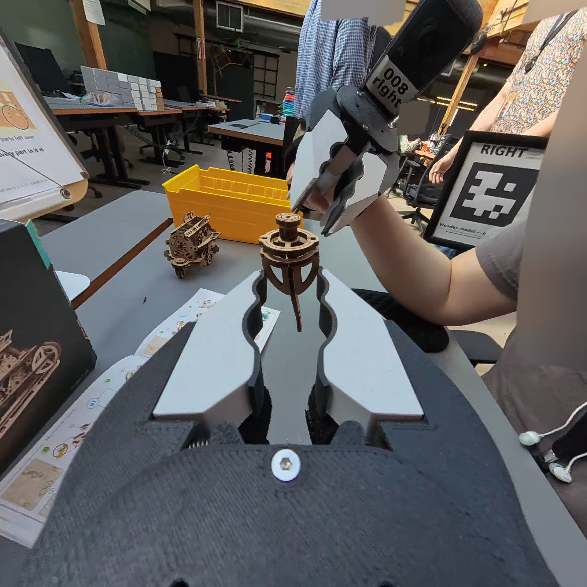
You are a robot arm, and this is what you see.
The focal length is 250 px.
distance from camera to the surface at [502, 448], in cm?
Approx. 27.9cm.
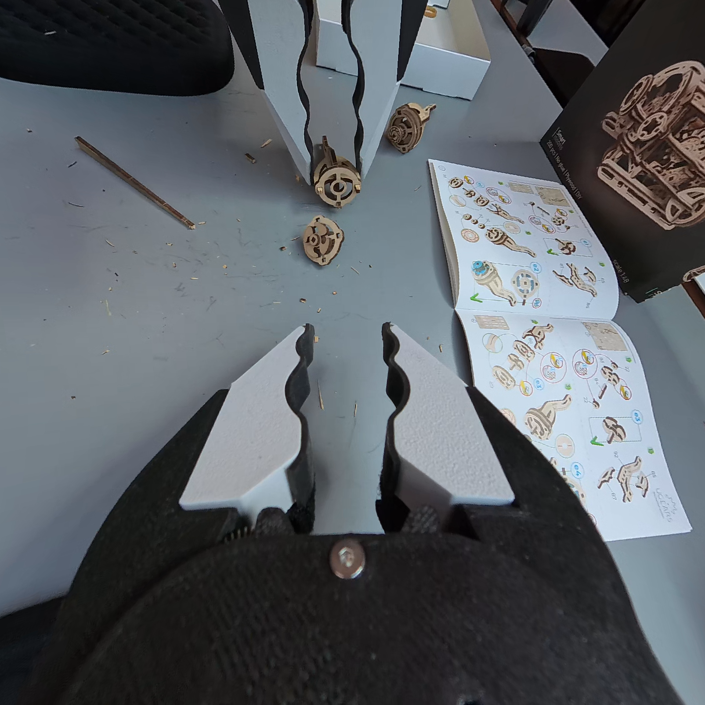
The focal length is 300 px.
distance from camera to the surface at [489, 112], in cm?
Approx. 31.7cm.
